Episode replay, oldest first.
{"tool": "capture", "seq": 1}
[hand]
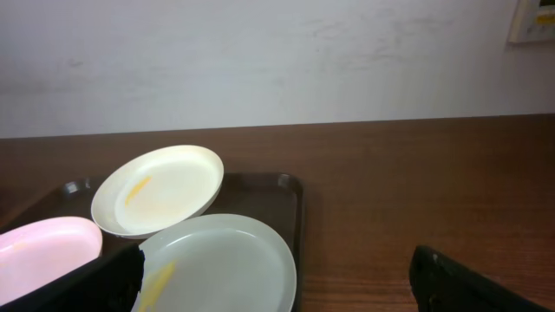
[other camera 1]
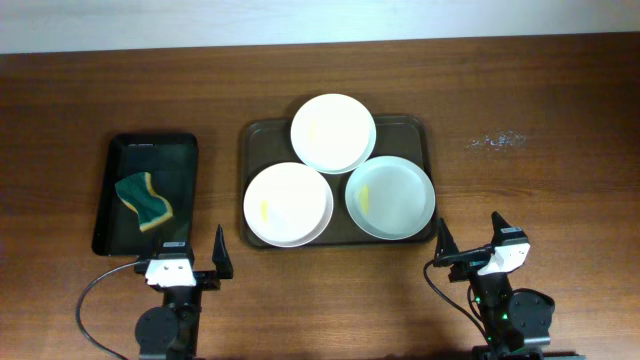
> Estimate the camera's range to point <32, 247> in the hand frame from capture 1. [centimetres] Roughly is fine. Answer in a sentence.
The z-distance from the camera to point <32, 247> in the hand frame from capture 1 is 36cm.
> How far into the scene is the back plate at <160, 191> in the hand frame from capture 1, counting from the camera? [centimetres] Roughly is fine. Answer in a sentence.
The back plate at <160, 191> in the hand frame from capture 1 sits 43cm from the camera.
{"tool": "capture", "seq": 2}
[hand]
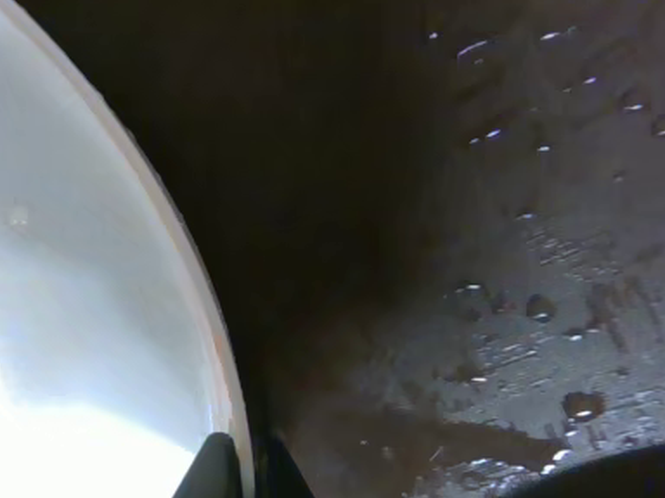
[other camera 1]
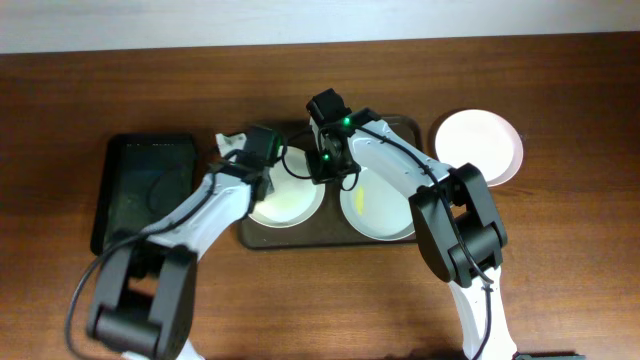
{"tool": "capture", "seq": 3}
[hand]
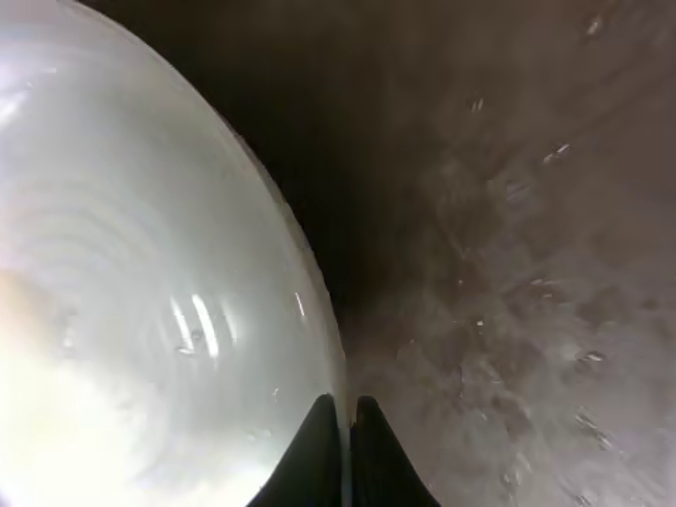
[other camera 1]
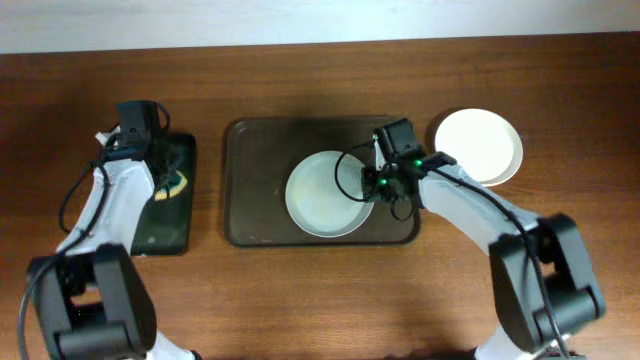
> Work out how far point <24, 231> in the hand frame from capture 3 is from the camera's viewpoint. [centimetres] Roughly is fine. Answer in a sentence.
The estimated depth of point <24, 231> in the hand frame from capture 3 from the camera is 12cm.
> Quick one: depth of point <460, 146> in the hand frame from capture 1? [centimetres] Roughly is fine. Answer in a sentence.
In camera coordinates, point <460, 146> in the hand frame from capture 1 has a depth of 47cm.
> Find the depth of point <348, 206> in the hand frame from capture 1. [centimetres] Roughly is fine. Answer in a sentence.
The depth of point <348, 206> in the hand frame from capture 1 is 37cm.
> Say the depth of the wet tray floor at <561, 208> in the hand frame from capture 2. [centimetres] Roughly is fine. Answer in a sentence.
The wet tray floor at <561, 208> in the hand frame from capture 2 appears at a camera distance of 9cm.
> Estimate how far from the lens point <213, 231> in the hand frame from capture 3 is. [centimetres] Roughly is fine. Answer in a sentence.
The camera sees point <213, 231> in the hand frame from capture 3 at a depth of 10cm.
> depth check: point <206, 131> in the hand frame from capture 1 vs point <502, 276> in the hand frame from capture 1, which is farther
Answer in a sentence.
Of point <206, 131> in the hand frame from capture 1 and point <502, 276> in the hand frame from capture 1, the more remote from the camera is point <206, 131> in the hand frame from capture 1.
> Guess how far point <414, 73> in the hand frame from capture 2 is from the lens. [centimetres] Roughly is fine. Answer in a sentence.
Relative to the camera, point <414, 73> in the hand frame from capture 2 sits at a depth of 8cm.
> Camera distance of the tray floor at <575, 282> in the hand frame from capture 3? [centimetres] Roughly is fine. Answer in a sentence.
Along the camera's viewing axis, the tray floor at <575, 282> in the hand frame from capture 3 is 11cm out.
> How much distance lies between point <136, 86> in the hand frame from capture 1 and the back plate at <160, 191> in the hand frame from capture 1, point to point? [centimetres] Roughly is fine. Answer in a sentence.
The segment joining point <136, 86> in the hand frame from capture 1 and the back plate at <160, 191> in the hand frame from capture 1 has a length of 32cm.
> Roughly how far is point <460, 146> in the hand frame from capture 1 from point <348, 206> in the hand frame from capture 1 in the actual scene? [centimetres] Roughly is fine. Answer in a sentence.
The estimated distance from point <348, 206> in the hand frame from capture 1 to point <460, 146> in the hand frame from capture 1 is 26cm.
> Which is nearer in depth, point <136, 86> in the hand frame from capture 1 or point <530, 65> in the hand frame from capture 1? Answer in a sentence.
In the depth comparison of point <136, 86> in the hand frame from capture 1 and point <530, 65> in the hand frame from capture 1, the closer one is point <530, 65> in the hand frame from capture 1.
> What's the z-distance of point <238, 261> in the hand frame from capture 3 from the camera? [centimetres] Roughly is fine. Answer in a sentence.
The range from the camera to point <238, 261> in the hand frame from capture 3 is 10cm.
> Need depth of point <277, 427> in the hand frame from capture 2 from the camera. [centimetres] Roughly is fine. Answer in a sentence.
Measured from the camera, point <277, 427> in the hand frame from capture 2 is 10cm away.
